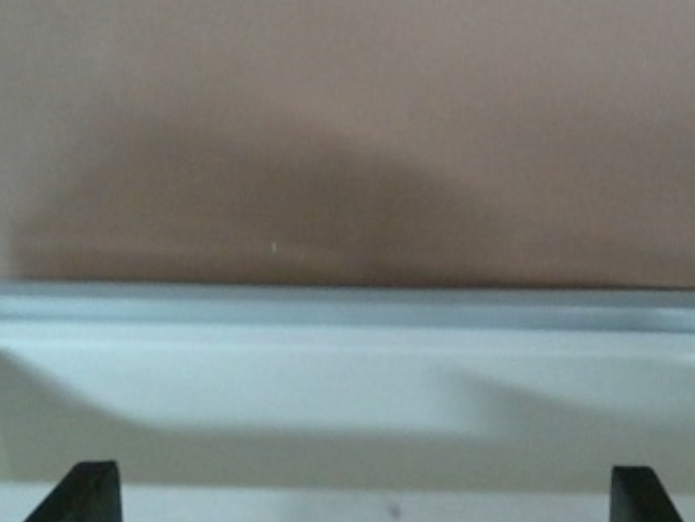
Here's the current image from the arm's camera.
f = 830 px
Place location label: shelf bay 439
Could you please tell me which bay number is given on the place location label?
Bay 439
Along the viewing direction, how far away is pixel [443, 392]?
Approx. 0.257 meters
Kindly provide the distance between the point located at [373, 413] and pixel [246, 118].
Approx. 0.099 meters
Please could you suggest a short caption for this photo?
Gripper facing brown and pale surfaces
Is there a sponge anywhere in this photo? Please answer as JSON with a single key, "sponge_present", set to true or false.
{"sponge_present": false}
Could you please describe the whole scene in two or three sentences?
A plain brown surface fills the upper part of the view, and a pale, bluish-white surface with a ridged edge runs across below it. Soft shadows fall over both areas, and the image is slightly blurry. Two dark gripper tips are visible at the bottom left and bottom right.
